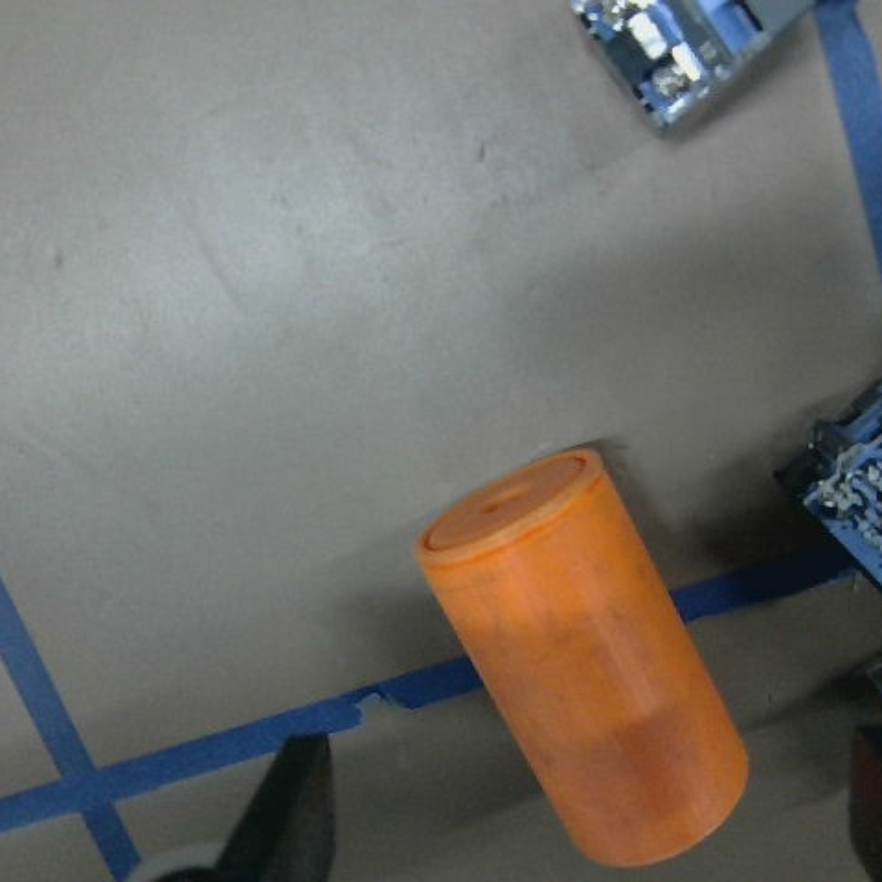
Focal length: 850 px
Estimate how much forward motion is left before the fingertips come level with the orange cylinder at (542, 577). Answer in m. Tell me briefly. 0.011 m ahead.
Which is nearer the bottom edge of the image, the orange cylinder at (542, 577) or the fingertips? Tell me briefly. The fingertips are closer to the bottom edge than the orange cylinder at (542, 577).
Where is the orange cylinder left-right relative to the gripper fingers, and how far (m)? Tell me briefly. Close to 0.008 m to the left.
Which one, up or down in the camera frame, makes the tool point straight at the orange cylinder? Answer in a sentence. Shift up.
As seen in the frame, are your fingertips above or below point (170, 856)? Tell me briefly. In the frame, the fingertips are above point (170, 856).
